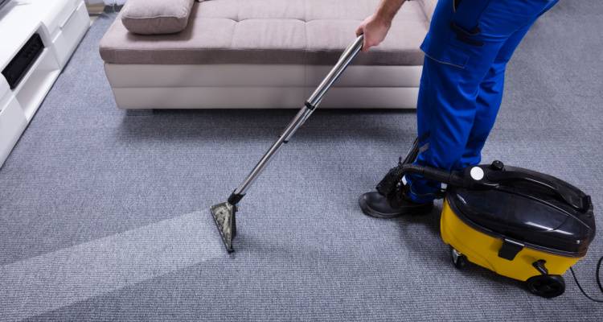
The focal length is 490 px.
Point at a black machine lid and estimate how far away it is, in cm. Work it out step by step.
Pixel: (529, 211)
Endpoints: (447, 193), (593, 225)
Apparent size = √((593 − 447)² + (225 − 193)²) = 149 px
True size ≈ 47.3 cm
Distance = focal length × true size ÷ apparent size = 490 × 47.3 ÷ 149 = 155.6 cm
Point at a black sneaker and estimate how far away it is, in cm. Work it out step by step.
Pixel: (391, 205)
Endpoints: (358, 202), (432, 207)
Apparent size = √((432 − 358)² + (207 − 202)²) = 74 px
True size ≈ 29.1 cm
Distance = focal length × true size ÷ apparent size = 490 × 29.1 ÷ 74 = 192.7 cm
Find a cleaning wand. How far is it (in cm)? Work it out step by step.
Pixel: (309, 105)
Endpoints: (218, 229), (361, 35)
Apparent size = √((361 − 218)² + (229 − 35)²) = 241 px
True size ≈ 81.2 cm
Distance = focal length × true size ÷ apparent size = 490 × 81.2 ÷ 241 = 165.1 cm
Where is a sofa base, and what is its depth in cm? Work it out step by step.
Pixel: (260, 85)
Endpoints: (110, 83), (416, 88)
Apparent size = √((416 − 110)² + (88 − 83)²) = 306 px
True size ≈ 139.5 cm
Distance = focal length × true size ÷ apparent size = 490 × 139.5 ÷ 306 = 223.4 cm
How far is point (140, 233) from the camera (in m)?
1.89
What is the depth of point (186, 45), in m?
2.10
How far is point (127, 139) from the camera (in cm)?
226.3
